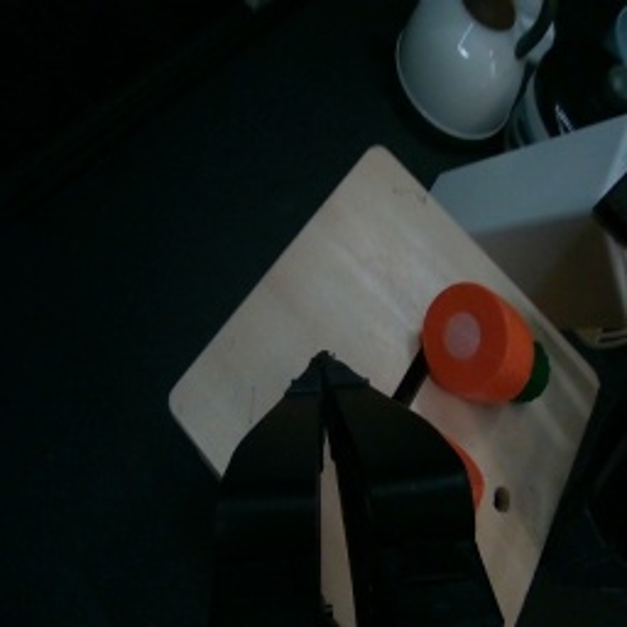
Prompt: Estimate the distance that separates the white teapot located at (466, 55) and point (557, 483).
Response: about 288 millimeters

Prompt: At which pixel can you see the pale wooden board, and how far away, in millimetres?
Response: (319, 270), 175 millimeters

Prompt: Depth reading at point (559, 371)?
Response: about 181 millimeters

